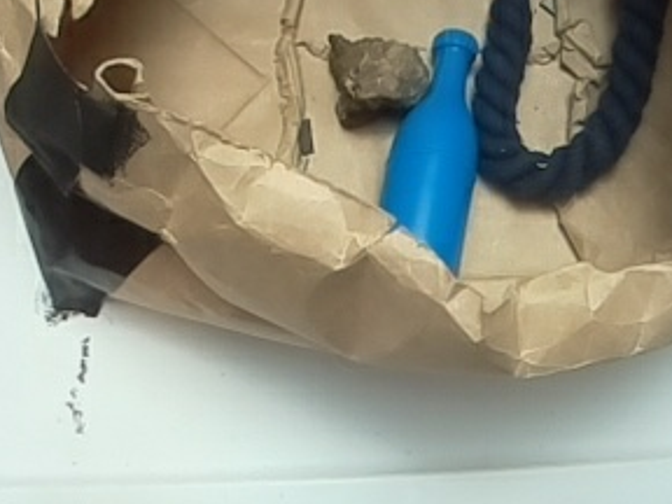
**is the rock at pixel (381, 78) over 3 in wide**
Nope.

